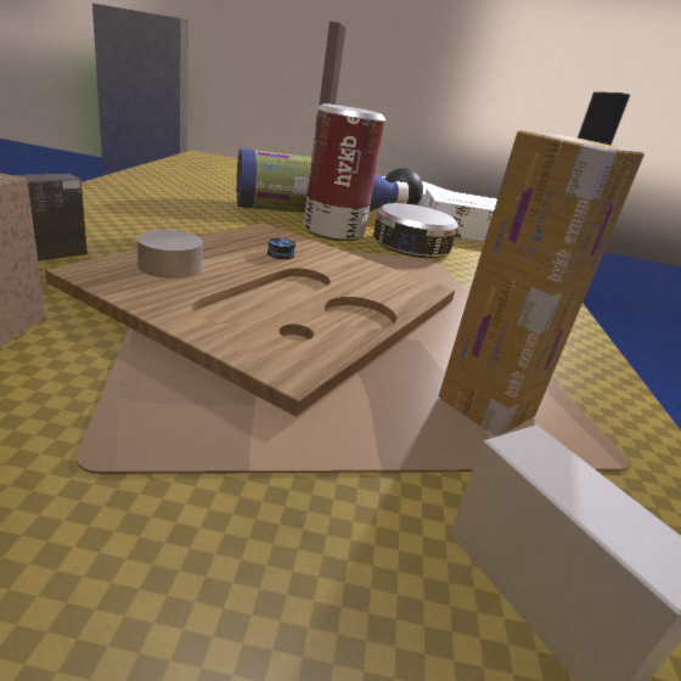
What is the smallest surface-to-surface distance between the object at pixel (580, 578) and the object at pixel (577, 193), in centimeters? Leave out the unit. 5.2
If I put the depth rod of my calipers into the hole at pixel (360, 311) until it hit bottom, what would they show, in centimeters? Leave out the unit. 0.7
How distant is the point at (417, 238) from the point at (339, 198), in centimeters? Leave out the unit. 8.6
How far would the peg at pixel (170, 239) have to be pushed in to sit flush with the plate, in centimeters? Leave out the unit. 2.0
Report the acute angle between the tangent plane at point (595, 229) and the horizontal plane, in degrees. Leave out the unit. 90
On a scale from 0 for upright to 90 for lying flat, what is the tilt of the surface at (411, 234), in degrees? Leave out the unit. 0
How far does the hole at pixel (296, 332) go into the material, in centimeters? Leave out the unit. 0.8
